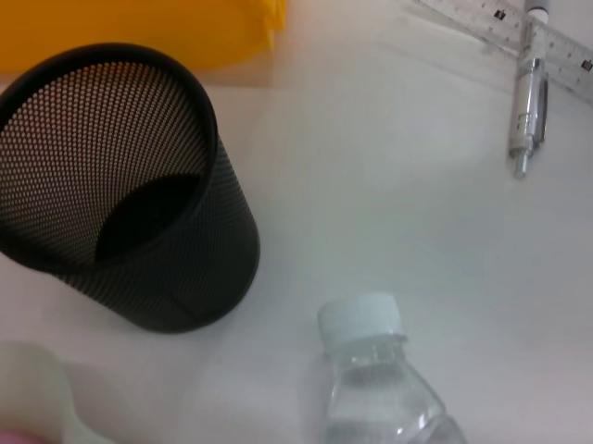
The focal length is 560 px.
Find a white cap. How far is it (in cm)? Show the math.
Location: (365, 316)
Edges: (320, 329), (398, 311)
Apparent size = √((398 − 320)² + (329 − 311)²) = 80 px
Real size ≈ 3.7 cm
Depth = focal length × real size ÷ apparent size = 560 × 3.7 ÷ 80 = 25.9 cm
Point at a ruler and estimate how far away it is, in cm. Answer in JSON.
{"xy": [495, 22], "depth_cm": 30.9}
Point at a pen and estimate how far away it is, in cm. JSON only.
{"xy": [530, 106], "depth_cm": 27.8}
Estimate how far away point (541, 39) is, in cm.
29.5
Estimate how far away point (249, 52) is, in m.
0.290
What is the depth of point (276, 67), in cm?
31.5
